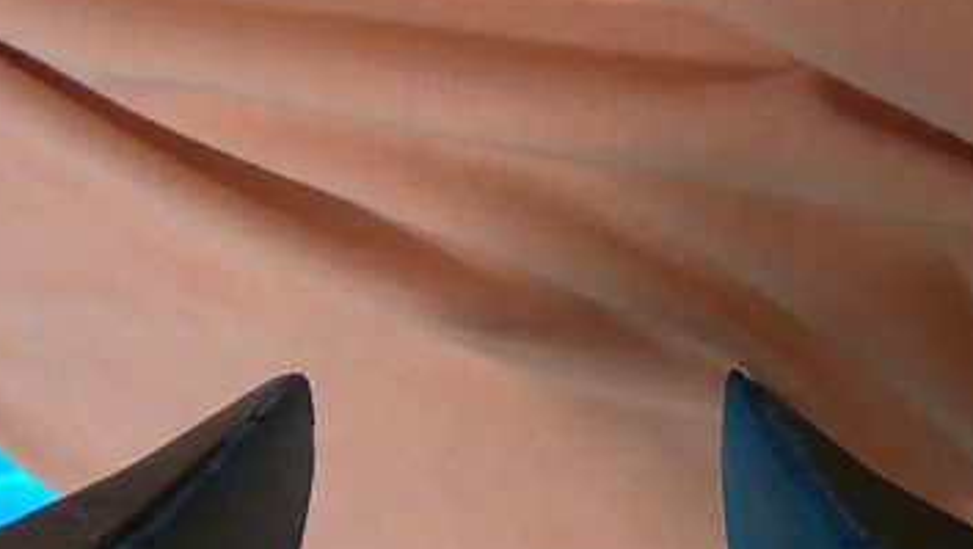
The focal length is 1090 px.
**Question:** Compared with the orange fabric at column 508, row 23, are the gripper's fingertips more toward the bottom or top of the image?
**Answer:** bottom

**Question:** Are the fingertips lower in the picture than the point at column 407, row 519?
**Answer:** no

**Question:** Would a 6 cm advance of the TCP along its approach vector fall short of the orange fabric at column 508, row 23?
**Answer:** no

